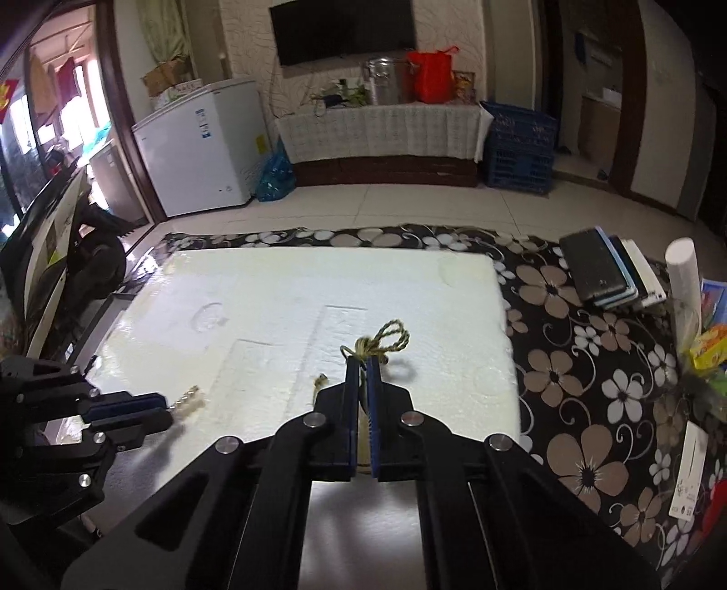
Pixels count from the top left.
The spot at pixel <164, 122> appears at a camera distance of 1.157 m.
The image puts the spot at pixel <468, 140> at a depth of 1.216 m.
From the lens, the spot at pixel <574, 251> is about 0.315 m away.
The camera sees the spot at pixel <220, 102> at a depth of 1.129 m.
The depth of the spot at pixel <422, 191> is 1.447 m.
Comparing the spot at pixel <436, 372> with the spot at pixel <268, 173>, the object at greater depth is the spot at pixel <268, 173>.
